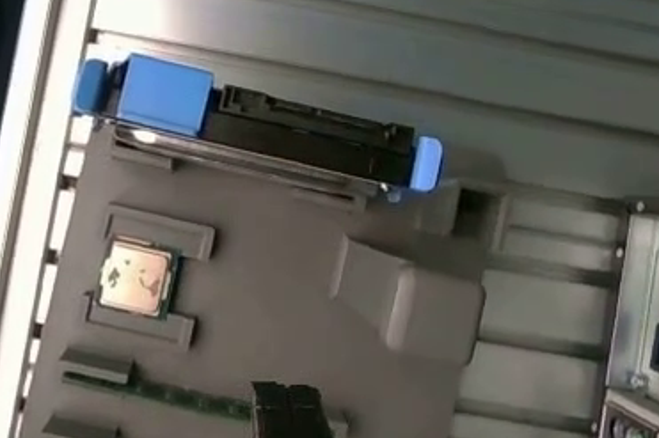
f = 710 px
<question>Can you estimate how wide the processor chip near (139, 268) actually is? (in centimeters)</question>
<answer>Probably around 3.5 cm.</answer>
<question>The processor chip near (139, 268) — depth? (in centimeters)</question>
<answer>Around 35.1 cm.</answer>
